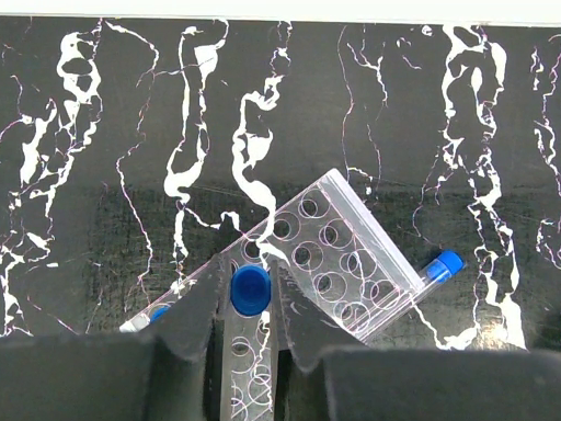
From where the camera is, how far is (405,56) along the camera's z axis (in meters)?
0.263

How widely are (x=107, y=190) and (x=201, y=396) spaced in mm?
200

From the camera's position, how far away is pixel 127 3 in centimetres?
25.3

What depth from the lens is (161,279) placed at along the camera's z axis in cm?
23.9

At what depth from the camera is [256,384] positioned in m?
0.235

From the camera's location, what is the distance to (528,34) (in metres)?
0.270

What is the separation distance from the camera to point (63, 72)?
0.809 ft

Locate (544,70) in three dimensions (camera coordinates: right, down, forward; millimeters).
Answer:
(162, -86, 268)

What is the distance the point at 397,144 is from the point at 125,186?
0.529 feet

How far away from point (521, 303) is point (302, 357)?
8.91 inches

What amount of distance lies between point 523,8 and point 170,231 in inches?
10.07

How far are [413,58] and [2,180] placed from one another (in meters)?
0.254

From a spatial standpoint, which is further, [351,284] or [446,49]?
[446,49]

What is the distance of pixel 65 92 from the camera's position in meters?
0.245

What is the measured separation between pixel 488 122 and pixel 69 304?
268 mm

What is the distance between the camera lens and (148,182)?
0.244m

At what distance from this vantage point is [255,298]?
4.80 inches

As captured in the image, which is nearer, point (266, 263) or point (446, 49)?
point (266, 263)

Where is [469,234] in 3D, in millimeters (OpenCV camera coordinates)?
(111, 14, 254)

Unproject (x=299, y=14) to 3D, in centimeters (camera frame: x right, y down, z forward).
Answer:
(1.1, -12.0, 26.1)

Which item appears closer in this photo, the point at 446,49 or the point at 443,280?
the point at 443,280
